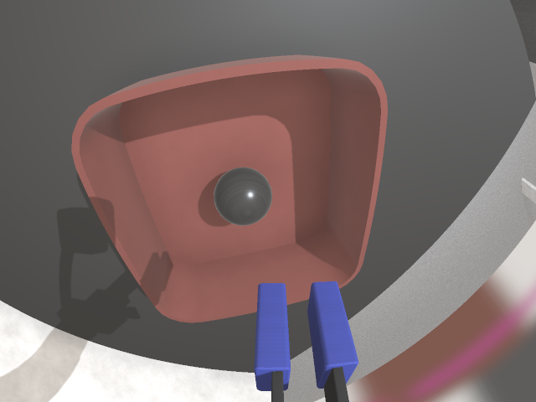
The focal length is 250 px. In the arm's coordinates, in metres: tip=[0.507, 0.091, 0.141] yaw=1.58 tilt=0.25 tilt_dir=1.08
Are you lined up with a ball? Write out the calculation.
Ball: pixel (243, 196)
Spot straight below the gripper: (239, 137)
Gap right in the picture ≈ -0.004 m
Gap up in the picture ≈ -0.035 m
Picture right, in the arm's axes = (cos(yaw), sin(yaw)) = (cos(1.58), sin(1.58)) = (-0.009, 1.000)
Picture up, in the arm's axes = (-sin(yaw), cos(yaw)) = (-1.000, -0.009)
Move = gap right × picture right + gap up × picture up = -0.004 × (-0.009, 1.000) + (-0.035) × (-1.000, -0.009) = (0.035, -0.004) m
Target = tip + move = (0.507, 0.091) + (0.035, -0.004) = (0.542, 0.087) m
Distance to move = √(0.035² + (-0.004)²) = 0.035 m
Lined up (within 0.02 m)? 0.035 ≥ 0.02, so no
